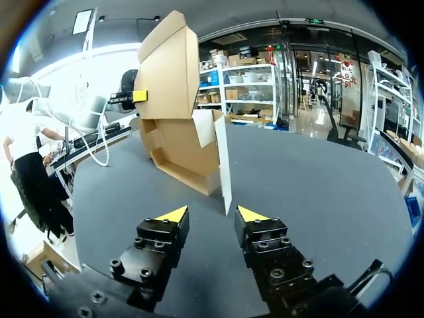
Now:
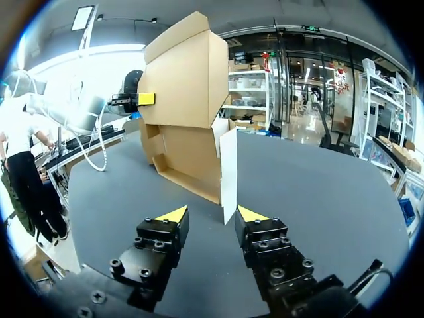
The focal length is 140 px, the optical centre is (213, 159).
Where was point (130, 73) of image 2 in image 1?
[127, 73]
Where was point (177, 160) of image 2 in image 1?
[173, 154]
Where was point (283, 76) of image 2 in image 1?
[290, 70]
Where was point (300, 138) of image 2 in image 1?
[309, 133]
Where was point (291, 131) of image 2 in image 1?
[300, 125]
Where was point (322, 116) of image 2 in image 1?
[329, 110]
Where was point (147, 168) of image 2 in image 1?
[146, 162]
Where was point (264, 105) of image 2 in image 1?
[271, 99]
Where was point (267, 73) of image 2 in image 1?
[273, 66]
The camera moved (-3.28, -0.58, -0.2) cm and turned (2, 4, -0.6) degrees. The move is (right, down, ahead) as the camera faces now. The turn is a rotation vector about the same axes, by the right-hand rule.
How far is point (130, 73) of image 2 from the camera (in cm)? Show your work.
In image 1: (127, 73)
Lens distortion: too large to triangulate
Depth: about 25.5 cm
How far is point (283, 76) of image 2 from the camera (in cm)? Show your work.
In image 1: (290, 70)
Lens distortion: too large to triangulate
Depth: about 206.1 cm
